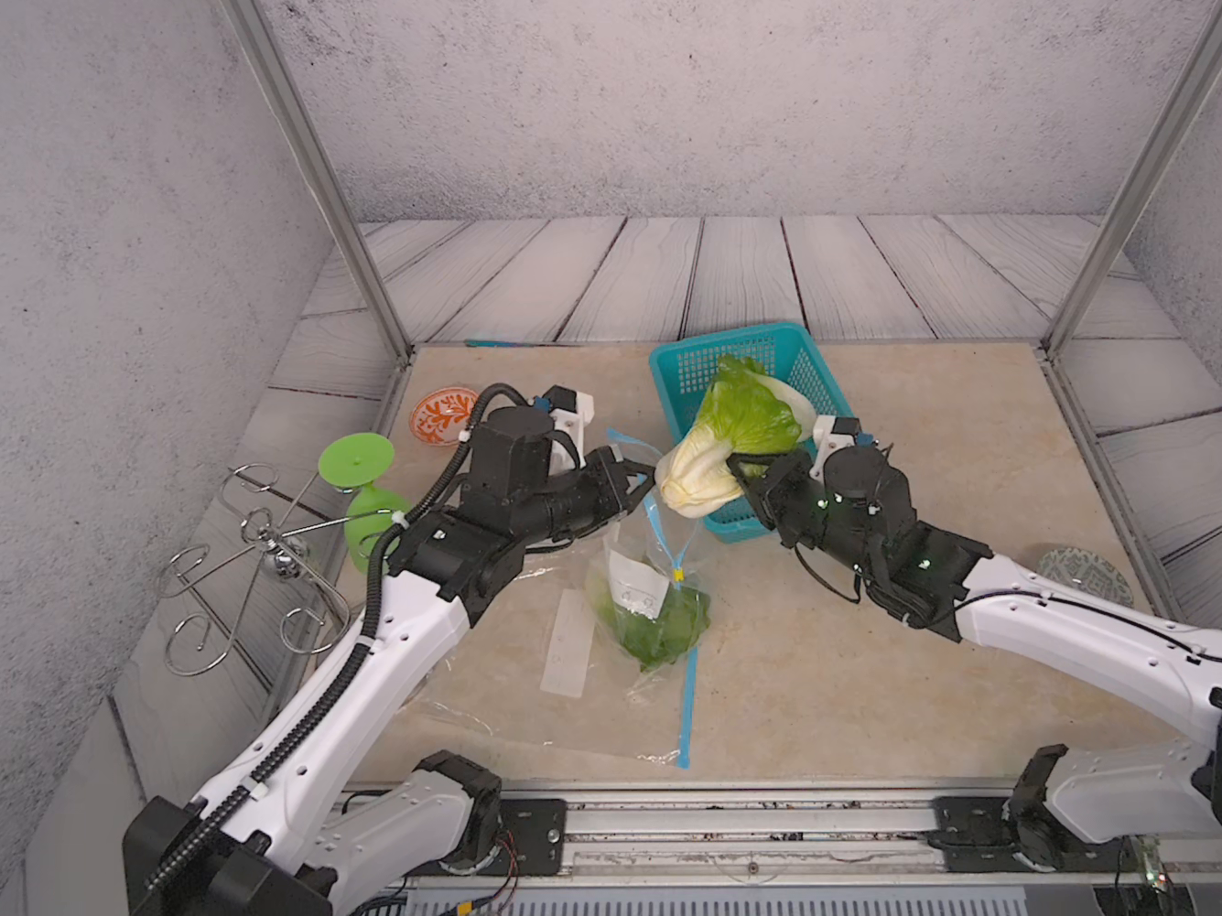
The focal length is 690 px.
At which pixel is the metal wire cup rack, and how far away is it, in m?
(275, 535), 0.646 m
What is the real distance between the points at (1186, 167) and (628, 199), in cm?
78.4
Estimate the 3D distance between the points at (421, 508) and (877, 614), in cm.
61.4
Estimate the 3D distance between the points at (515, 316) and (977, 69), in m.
0.812
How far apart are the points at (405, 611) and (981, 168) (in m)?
0.958
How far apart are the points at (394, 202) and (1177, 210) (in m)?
1.136
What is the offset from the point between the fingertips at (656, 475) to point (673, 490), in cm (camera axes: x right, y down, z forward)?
1.9, 1.2, -3.3
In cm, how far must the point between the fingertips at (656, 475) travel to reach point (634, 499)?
6.0
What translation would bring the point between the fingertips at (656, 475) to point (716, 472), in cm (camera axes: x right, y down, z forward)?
6.4, -0.4, -1.0
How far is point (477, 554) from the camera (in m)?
0.524
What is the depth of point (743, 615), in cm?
91.5
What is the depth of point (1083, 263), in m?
1.137
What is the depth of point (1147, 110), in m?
0.950
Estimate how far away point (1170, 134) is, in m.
0.945
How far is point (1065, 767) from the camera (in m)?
0.644
